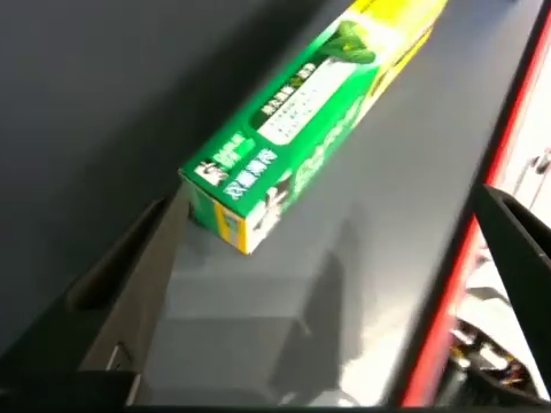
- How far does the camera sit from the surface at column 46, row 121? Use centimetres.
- 20.4 cm
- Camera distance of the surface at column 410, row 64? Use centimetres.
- 23.6 cm
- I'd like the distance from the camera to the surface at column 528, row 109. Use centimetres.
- 24.4 cm
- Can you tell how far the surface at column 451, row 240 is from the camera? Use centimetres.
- 19.9 cm
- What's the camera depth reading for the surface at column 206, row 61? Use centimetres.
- 22.6 cm
